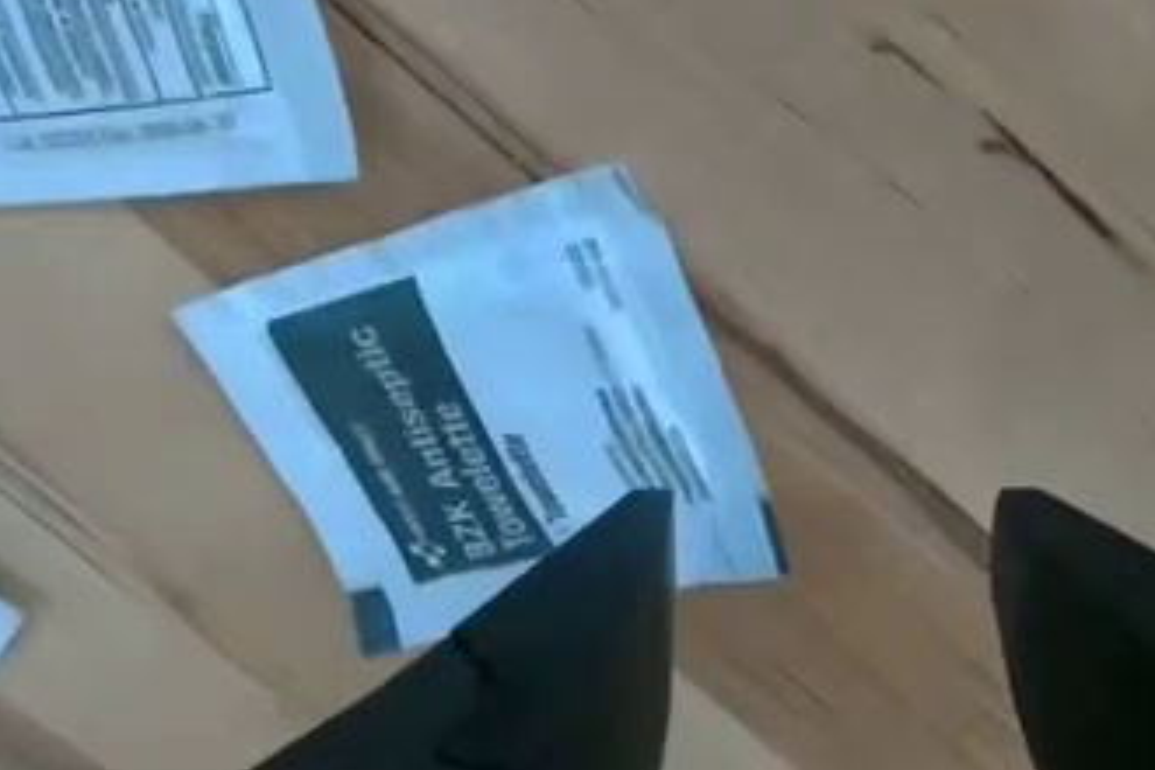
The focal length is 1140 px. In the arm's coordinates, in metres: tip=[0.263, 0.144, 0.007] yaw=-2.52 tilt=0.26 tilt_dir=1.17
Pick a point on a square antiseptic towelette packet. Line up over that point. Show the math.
Square antiseptic towelette packet: at (495, 407)
Where the gripper would land: (861, 459)
Gap right in the image ≈ -0.040 m
Gap up in the image ≈ 0.002 m
Image right, in the arm's axes = (cos(yaw), sin(yaw)) = (cos(-2.52), sin(-2.52)) = (-0.813, -0.582)
Image up, in the arm's axes = (-sin(yaw), cos(yaw)) = (0.582, -0.813)
Move = gap right × image right + gap up × image up = -0.040 × (-0.813, -0.582) + 0.002 × (0.582, -0.813) = (0.034, 0.022) m
Goal = tip + move = (0.263, 0.144) + (0.034, 0.022) = (0.297, 0.166) m
Distance to move = √(0.034² + 0.022²) = 0.040 m
Lined up already (within 0.02 m)? 0.040 ≥ 0.02, so no
